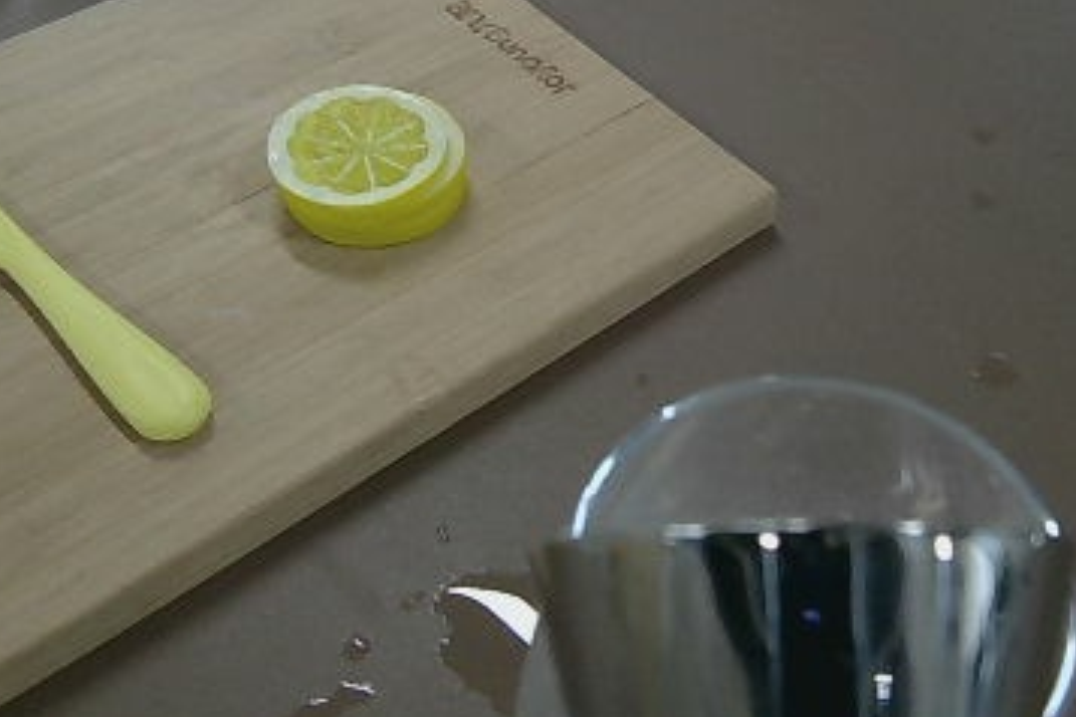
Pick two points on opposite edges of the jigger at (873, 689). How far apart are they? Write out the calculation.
Actual size ≈ 4.8 cm
Edges: (562, 689), (1056, 689)
Size in the image = 1056 - 562 = 494 px
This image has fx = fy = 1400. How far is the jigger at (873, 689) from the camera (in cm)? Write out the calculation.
Distance = focal length * actual size / size in the image = 1400 * 4.8 / 494 = 13.6 cm
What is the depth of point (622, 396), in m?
0.434
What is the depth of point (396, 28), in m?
0.529
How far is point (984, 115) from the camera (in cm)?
53.7
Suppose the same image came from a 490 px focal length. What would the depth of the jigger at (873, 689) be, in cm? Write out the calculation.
Distance = focal length * actual size / size in the image = 490 * 4.8 / 494 = 4.8 cm
